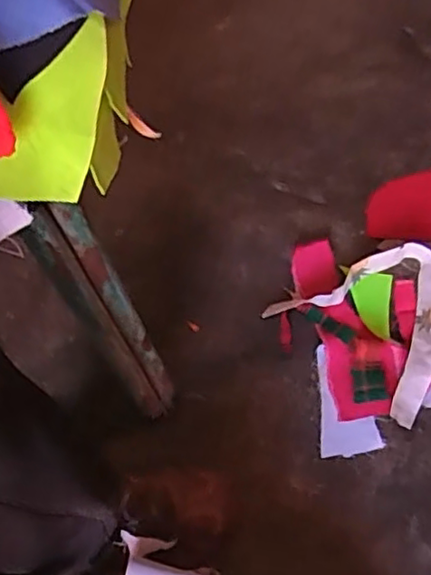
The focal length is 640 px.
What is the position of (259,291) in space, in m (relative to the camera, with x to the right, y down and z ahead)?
(0.049, 0.006, 0.696)

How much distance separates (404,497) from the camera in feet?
1.950

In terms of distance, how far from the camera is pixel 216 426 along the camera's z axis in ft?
2.067

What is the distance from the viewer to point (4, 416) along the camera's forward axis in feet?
1.051

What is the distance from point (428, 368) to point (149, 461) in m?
0.294

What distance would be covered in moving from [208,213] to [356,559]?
40.0cm

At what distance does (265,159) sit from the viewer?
2.558ft

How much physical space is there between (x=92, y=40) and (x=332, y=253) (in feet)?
1.442

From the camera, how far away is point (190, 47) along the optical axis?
2.955 feet

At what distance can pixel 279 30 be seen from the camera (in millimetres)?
893

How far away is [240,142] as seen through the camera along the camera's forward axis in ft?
2.614

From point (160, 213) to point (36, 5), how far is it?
428 millimetres

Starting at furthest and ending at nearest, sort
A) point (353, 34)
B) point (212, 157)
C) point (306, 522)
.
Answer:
point (353, 34) → point (212, 157) → point (306, 522)

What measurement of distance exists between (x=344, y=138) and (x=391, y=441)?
371 millimetres

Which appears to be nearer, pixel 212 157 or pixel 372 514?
pixel 372 514

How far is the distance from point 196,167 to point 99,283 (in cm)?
35.0

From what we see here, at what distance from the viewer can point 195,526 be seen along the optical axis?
0.550m

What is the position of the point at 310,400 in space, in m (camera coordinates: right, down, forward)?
(0.098, 0.118, 0.644)

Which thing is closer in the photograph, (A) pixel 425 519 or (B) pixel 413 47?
(A) pixel 425 519

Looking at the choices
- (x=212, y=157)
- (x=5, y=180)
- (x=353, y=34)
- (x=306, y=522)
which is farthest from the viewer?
(x=353, y=34)

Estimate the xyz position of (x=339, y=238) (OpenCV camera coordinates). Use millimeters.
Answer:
(140, -53, 729)

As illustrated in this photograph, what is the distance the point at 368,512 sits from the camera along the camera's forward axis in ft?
1.931

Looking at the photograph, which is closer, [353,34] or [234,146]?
[234,146]
